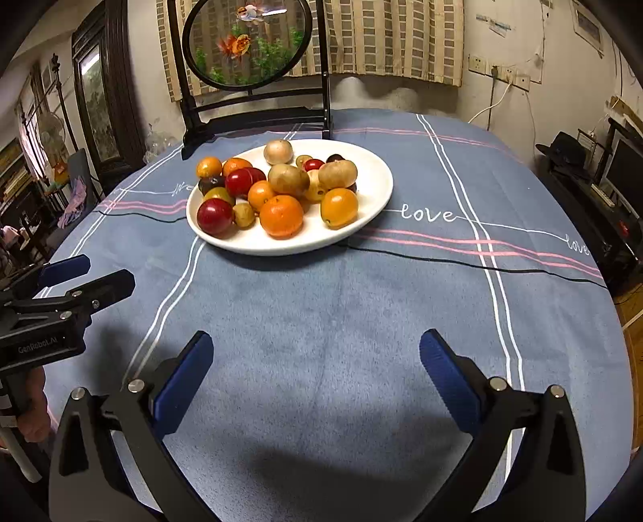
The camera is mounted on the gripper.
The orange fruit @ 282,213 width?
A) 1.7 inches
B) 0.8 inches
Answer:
A
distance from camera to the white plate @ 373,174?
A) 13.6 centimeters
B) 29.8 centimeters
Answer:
B
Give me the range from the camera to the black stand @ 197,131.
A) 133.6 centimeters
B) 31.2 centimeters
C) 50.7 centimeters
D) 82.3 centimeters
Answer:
C
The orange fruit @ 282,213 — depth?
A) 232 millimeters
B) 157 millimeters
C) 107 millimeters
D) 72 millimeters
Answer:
A
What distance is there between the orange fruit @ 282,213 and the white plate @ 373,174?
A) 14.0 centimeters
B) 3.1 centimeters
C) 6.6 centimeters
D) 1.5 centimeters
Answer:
A
